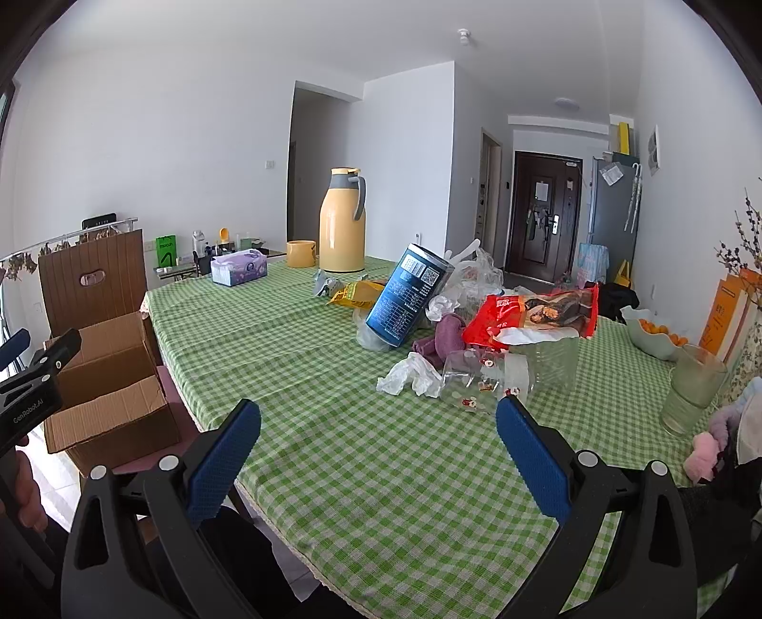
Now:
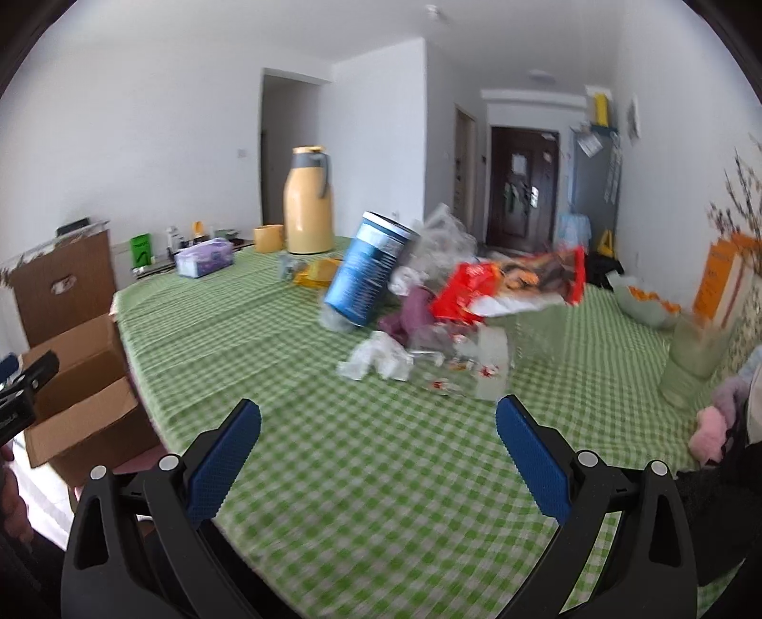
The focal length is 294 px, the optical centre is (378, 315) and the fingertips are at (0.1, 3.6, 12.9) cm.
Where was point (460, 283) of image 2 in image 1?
[488, 314]
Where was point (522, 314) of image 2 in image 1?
[541, 345]
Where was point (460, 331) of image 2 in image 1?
[487, 357]
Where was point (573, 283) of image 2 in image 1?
[587, 319]
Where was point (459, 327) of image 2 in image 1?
[487, 353]
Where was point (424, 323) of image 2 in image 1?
[455, 348]
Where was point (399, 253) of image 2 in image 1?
[435, 282]
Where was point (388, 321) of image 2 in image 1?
[420, 343]
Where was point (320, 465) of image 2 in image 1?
[359, 469]
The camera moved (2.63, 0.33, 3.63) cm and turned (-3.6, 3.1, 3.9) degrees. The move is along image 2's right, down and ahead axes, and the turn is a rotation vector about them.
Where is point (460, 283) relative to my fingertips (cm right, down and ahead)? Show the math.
Same point in image 1: (488, 314)
Lens distortion: too large to triangulate
Estimated depth ≈ 32.5 cm
Right of the camera ≈ 9.3 cm
Down from the camera ≈ -3.6 cm
From the fingertips = (right, down, depth) − fingertips = (9.3, -3.6, 32.5) − (0.1, 3.6, 12.9) = (9.2, -7.2, 19.6) cm
Between the fingers? no
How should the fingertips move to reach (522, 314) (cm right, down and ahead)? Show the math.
Same point in image 1: (541, 345)
Lens distortion: too large to triangulate
Estimated depth ≈ 28.2 cm
Right of the camera ≈ 15.0 cm
Down from the camera ≈ 0.0 cm
From the fingertips = (right, down, depth) − fingertips = (15.0, 0.0, 28.2) − (0.1, 3.6, 12.9) = (14.9, -3.6, 15.3) cm
Between the fingers? no
